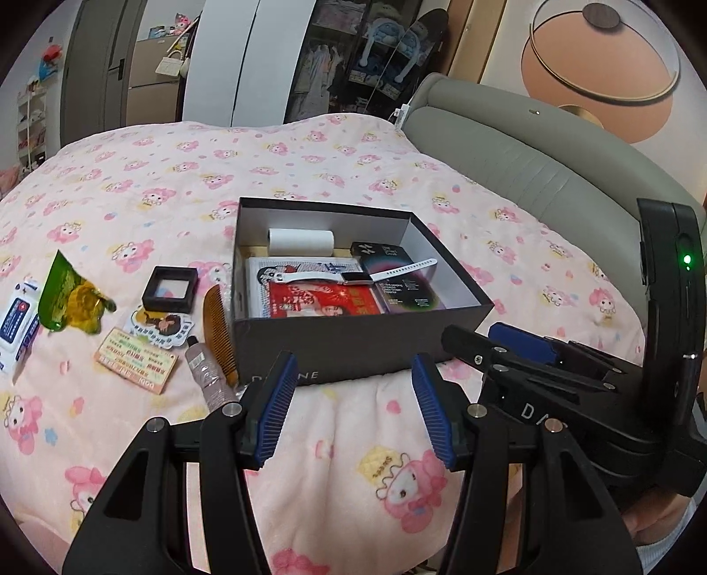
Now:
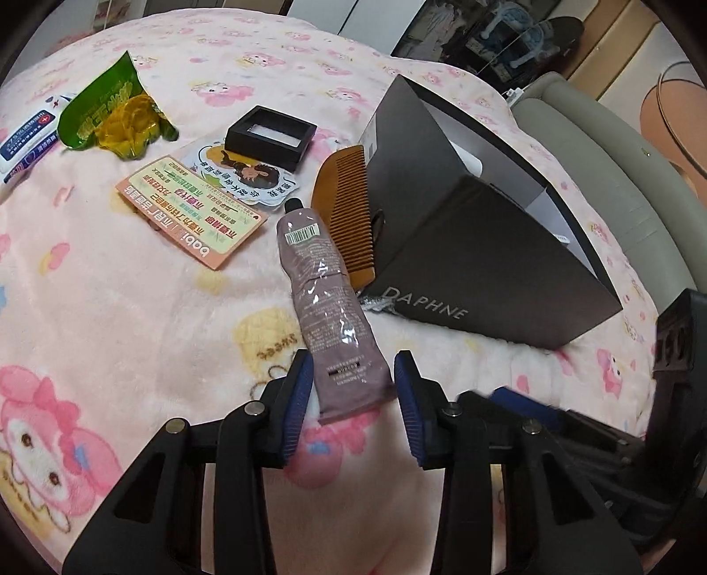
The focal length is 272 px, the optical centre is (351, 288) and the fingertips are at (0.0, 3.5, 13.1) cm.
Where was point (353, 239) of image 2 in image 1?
[224, 355]
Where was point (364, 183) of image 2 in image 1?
[222, 316]
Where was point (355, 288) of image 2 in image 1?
[231, 383]
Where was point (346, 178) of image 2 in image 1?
[214, 313]
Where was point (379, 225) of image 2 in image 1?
[233, 343]
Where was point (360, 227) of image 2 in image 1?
[226, 346]
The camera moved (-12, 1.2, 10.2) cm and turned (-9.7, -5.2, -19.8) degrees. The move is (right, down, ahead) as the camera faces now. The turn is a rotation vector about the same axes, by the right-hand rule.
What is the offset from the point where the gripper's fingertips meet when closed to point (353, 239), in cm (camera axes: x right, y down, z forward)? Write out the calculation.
Match in image 1: (224, 355)
Lens distortion: too large to triangulate
Estimated depth: about 17.1 cm
Right of the camera = (x - centre x) * depth / focal length = (353 - 351) * 17.1 / 272 = 0.1 cm
Down from the camera = (y - centre y) * depth / focal length = (239 - 288) * 17.1 / 272 = -3.1 cm
From the fingertips = (right, down, depth) - fingertips = (0.1, -3.1, 17.1) - (0.0, 3.5, 13.1) = (0.1, -6.6, 4.0) cm
If I closed now, would that point be between the fingertips? no
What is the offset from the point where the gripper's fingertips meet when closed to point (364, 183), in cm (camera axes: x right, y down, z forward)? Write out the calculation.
Match in image 1: (222, 316)
Lens distortion: too large to triangulate
Estimated depth: about 18.2 cm
Right of the camera: about 0.9 cm
Down from the camera: about -7.4 cm
From the fingertips = (right, down, depth) - fingertips = (0.9, -7.4, 18.2) - (0.0, 3.5, 13.1) = (0.9, -10.9, 5.1) cm
If I closed now, would that point be between the fingertips? no
